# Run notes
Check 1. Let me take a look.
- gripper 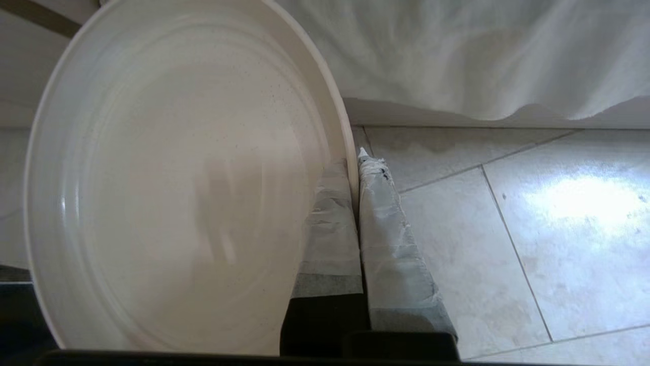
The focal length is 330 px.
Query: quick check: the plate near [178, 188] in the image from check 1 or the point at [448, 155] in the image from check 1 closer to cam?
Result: the plate near [178, 188] in the image from check 1
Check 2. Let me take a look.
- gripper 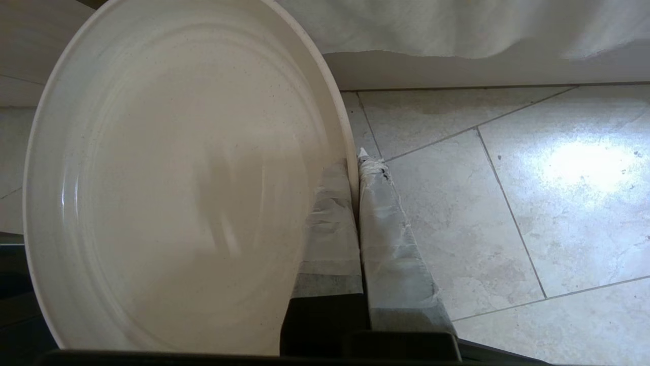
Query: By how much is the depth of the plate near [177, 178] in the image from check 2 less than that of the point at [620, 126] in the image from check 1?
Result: 0.332 meters
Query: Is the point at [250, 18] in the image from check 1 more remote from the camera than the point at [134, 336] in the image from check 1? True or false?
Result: false
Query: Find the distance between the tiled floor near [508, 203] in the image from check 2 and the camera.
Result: 0.589 meters
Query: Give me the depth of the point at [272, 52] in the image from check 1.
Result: 0.149 meters
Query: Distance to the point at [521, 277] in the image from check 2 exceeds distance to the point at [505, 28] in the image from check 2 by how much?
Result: 0.303 meters
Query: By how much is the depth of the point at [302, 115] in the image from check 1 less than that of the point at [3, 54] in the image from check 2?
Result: 0.246 meters
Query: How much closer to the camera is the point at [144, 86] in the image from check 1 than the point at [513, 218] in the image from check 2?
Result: 0.409 meters
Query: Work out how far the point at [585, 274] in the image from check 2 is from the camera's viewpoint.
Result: 0.554 meters
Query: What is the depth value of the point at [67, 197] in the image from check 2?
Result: 0.181 meters
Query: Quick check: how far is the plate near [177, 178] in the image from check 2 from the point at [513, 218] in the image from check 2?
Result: 0.588 meters
